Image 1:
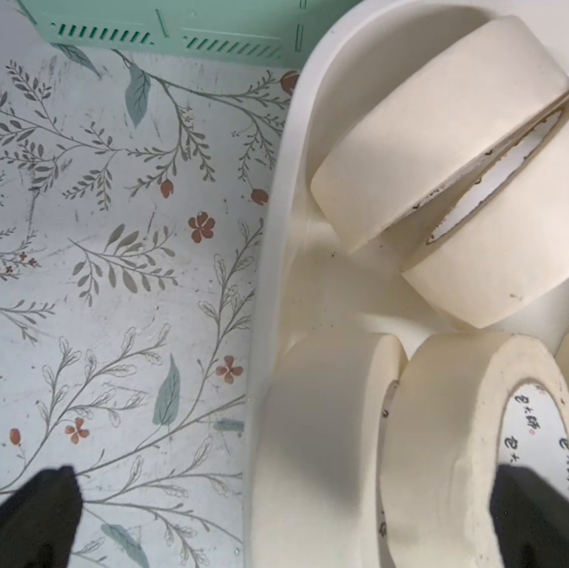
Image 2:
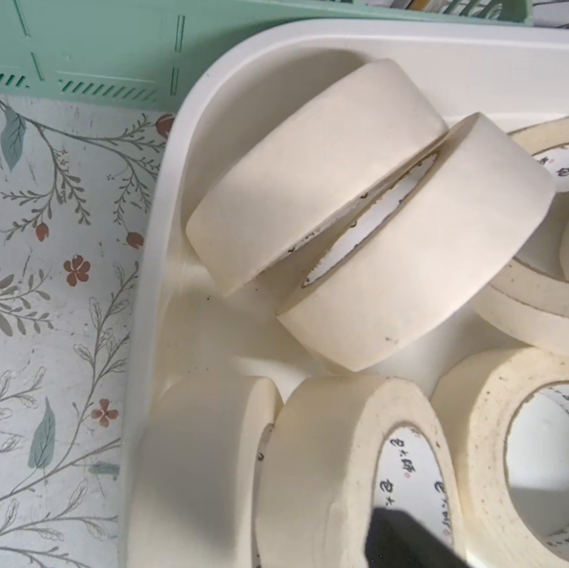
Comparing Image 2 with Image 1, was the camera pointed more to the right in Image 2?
yes

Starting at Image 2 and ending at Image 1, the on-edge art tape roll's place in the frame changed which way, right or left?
right

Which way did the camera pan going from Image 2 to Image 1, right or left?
left

